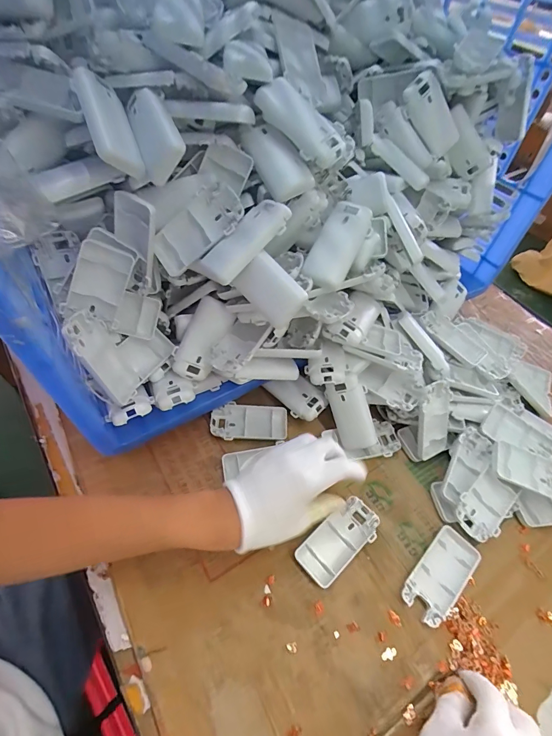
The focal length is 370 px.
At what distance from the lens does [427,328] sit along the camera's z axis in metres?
0.50

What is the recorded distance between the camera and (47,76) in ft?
1.03

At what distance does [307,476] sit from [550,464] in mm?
302

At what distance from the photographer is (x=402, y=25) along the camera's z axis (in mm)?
438

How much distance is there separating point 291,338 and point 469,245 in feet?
1.13

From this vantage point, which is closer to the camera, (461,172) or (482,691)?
(482,691)

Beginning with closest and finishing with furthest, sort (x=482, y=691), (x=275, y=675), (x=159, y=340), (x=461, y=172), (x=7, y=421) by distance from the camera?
(x=482, y=691) → (x=275, y=675) → (x=159, y=340) → (x=461, y=172) → (x=7, y=421)

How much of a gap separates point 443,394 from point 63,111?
46.1 cm

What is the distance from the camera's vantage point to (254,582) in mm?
372

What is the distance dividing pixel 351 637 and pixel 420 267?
1.532 ft

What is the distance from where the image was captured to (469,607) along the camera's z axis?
367 millimetres

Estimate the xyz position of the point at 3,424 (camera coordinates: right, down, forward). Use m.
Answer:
(-0.963, 0.200, 1.292)

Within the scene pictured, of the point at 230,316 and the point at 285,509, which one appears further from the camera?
the point at 230,316

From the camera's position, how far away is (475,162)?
49.5 centimetres

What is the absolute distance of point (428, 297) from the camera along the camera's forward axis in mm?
555

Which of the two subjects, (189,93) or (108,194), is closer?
(189,93)

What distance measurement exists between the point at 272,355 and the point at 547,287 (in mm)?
1726

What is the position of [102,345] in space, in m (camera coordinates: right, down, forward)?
(-0.179, -0.023, 0.376)

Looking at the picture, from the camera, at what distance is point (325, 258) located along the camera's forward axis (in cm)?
36.9

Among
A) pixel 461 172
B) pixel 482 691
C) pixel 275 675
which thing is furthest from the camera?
pixel 461 172

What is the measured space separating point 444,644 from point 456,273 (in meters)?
0.47

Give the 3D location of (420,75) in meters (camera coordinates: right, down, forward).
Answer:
(0.168, -0.341, 0.426)

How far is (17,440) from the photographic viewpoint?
4.333 ft
